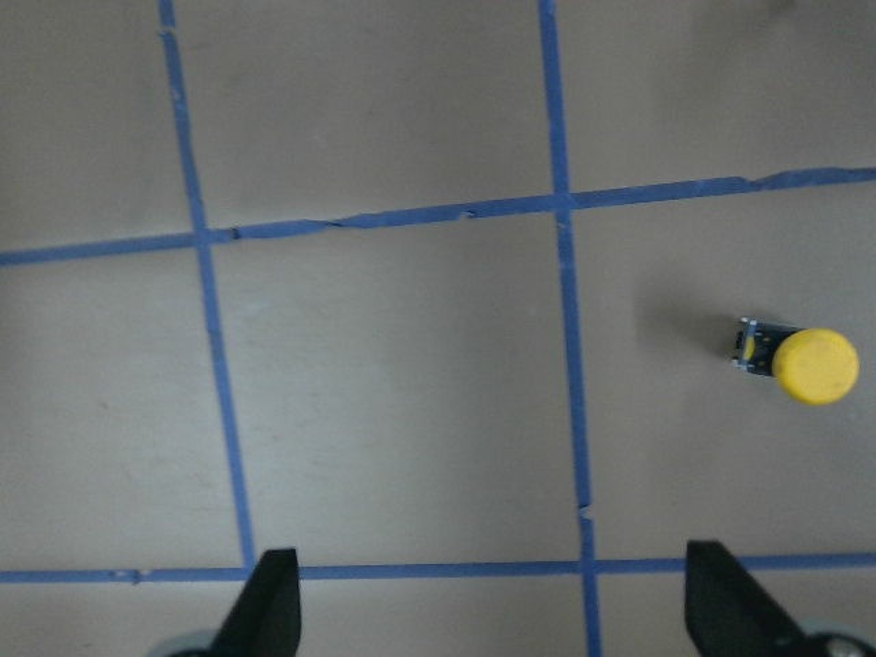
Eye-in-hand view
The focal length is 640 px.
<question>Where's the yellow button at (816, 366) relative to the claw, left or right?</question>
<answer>Hmm, right.</answer>
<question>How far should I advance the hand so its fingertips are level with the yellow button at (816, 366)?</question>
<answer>Something like 15.8 centimetres.</answer>
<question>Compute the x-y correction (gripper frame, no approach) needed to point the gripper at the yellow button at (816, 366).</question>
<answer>Shift 17.3 centimetres right and 2.2 centimetres up.</answer>
